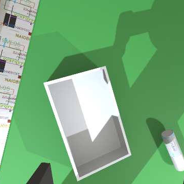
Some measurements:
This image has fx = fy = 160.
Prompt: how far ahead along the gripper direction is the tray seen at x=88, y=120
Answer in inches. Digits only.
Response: 4.3

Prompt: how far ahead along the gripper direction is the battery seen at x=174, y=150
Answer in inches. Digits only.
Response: 4.9

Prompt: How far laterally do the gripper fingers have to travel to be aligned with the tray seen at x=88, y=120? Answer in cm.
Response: left 4.4

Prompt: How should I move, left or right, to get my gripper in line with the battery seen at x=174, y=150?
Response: right

